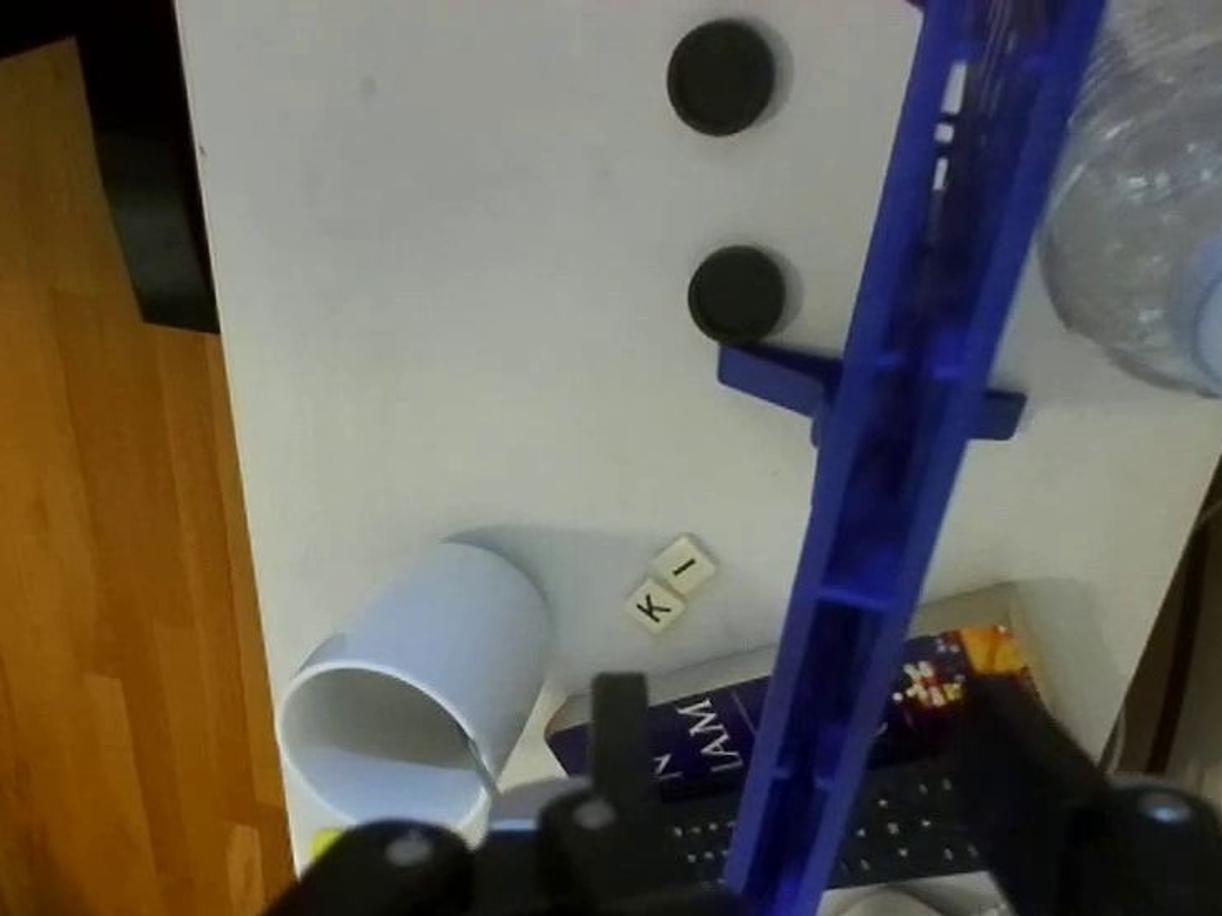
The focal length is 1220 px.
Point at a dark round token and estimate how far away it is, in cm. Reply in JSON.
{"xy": [725, 55], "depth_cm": 35.9}
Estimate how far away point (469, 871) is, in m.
0.121
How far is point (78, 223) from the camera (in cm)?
115.3
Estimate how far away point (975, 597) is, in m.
0.436
